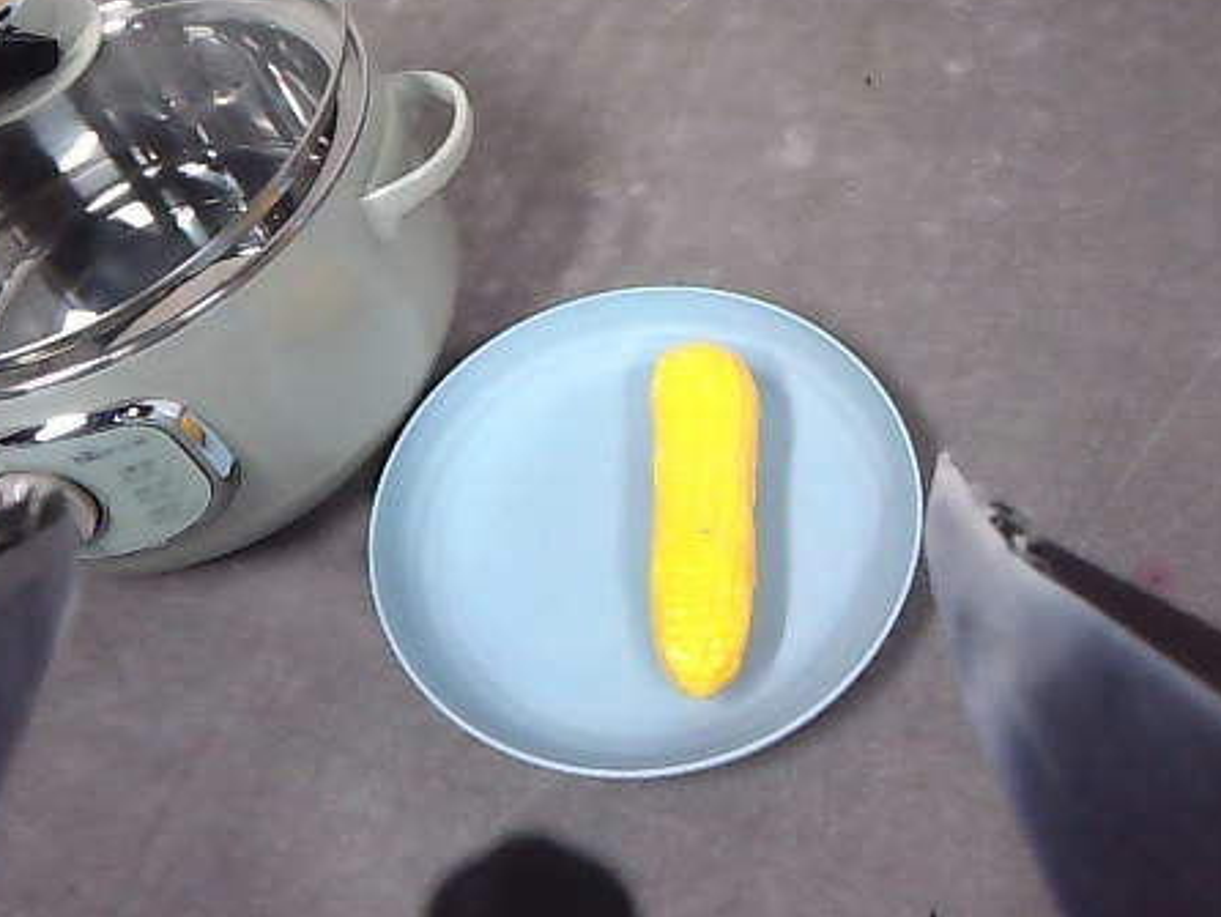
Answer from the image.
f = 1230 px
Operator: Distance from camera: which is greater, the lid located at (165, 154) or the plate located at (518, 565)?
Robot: The lid
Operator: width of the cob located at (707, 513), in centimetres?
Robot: Roughly 3.4 centimetres
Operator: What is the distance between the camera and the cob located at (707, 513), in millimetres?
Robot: Roughly 415 millimetres
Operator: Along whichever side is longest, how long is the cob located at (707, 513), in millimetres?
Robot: Roughly 128 millimetres
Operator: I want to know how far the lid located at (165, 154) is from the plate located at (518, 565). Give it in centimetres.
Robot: Roughly 25.0 centimetres
